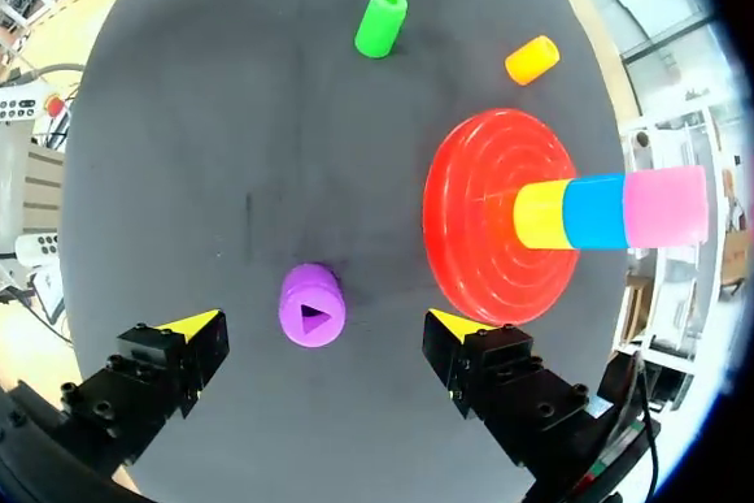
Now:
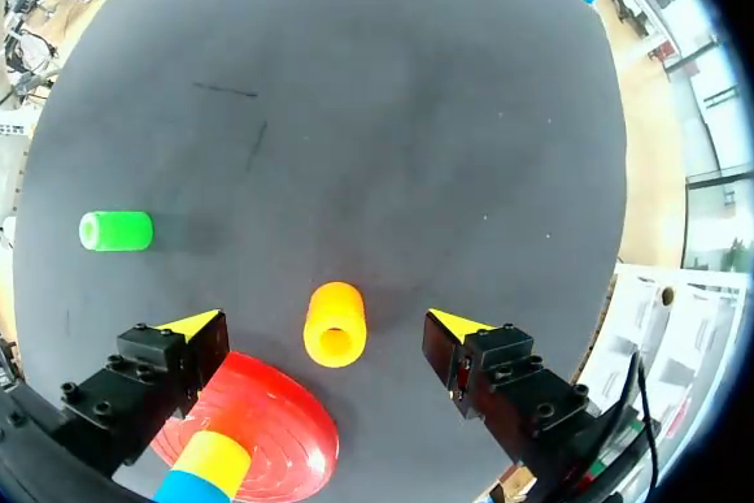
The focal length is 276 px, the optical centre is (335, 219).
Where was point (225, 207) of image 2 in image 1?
[440, 20]
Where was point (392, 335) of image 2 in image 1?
[548, 85]
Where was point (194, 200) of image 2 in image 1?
[415, 17]
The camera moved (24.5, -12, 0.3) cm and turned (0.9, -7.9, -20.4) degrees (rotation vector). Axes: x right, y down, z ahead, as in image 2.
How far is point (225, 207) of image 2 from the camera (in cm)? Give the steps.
Match in image 1: (440, 20)
Lens distortion: too large to triangulate
Depth ≈ 16.6 cm
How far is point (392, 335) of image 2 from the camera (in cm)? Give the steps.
Match in image 1: (548, 85)
Lens distortion: too large to triangulate
Depth ≈ 15.9 cm
